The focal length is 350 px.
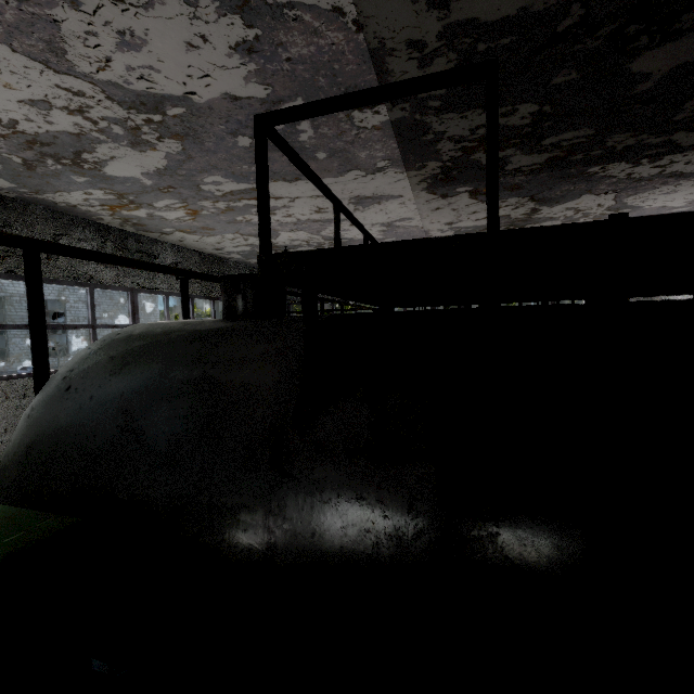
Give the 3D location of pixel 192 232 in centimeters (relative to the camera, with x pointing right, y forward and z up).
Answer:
(-515, 1157, 381)

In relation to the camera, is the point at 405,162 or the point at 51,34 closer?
the point at 51,34

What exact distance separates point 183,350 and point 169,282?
11217 millimetres

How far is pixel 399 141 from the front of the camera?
6.24 m

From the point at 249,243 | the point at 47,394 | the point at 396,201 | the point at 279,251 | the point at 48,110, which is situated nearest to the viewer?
the point at 47,394

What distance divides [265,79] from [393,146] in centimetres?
267

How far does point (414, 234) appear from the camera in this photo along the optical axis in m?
12.7

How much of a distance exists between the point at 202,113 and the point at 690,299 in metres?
6.35

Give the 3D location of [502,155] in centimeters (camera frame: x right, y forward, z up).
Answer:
(309, 689, 380)

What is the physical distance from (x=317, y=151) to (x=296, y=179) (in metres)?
1.32

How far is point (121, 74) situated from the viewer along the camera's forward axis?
443 centimetres

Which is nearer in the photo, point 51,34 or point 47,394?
point 47,394

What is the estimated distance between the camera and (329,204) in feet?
30.6

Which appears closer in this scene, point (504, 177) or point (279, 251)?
point (504, 177)

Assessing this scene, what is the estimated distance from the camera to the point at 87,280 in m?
9.88

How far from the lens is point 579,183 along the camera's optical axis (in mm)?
8422

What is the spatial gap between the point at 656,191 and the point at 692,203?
7.32 ft

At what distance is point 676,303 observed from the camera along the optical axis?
2.53m

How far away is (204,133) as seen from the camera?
229 inches

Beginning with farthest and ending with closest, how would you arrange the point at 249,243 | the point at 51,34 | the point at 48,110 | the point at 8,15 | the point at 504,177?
the point at 249,243 > the point at 504,177 > the point at 48,110 > the point at 51,34 > the point at 8,15

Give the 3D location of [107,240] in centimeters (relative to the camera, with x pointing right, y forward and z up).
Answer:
(-723, 1049, 323)

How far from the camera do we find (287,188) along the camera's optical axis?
8156 millimetres

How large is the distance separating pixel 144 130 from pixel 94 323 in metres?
6.65
